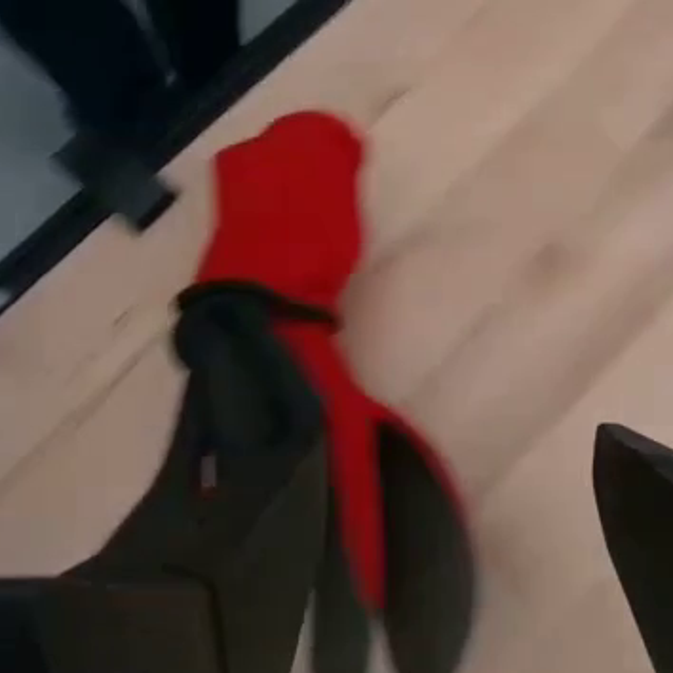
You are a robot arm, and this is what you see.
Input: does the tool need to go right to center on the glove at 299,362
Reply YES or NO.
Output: NO
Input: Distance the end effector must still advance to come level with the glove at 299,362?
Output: Still 70 mm.
